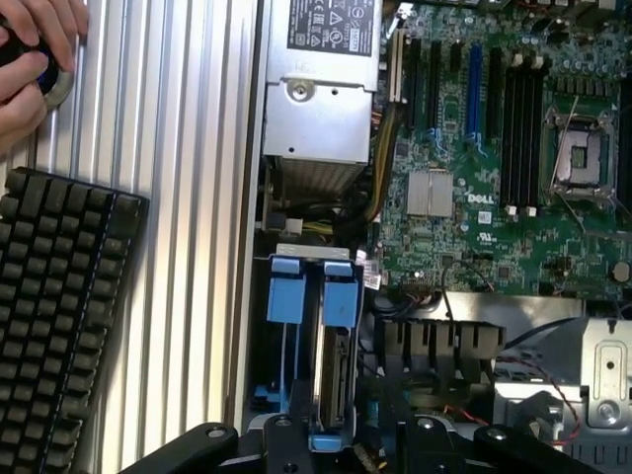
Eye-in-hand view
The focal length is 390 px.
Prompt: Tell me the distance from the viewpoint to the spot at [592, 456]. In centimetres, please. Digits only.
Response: 30.0

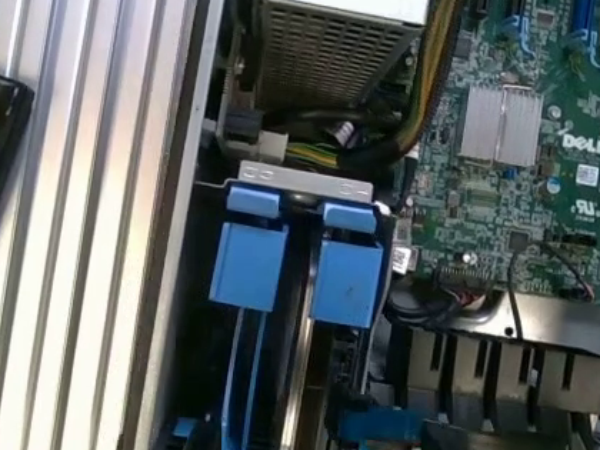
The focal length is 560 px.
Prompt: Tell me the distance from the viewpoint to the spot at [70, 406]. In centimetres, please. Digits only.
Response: 33.2

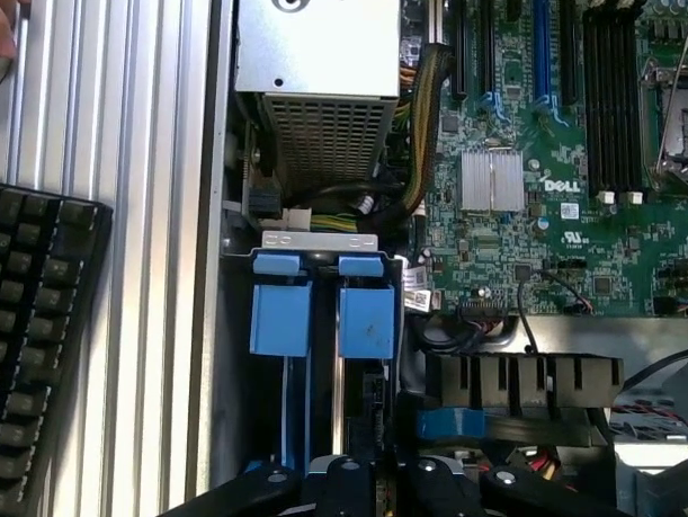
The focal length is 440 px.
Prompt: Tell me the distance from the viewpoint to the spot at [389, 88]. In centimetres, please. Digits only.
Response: 16.6

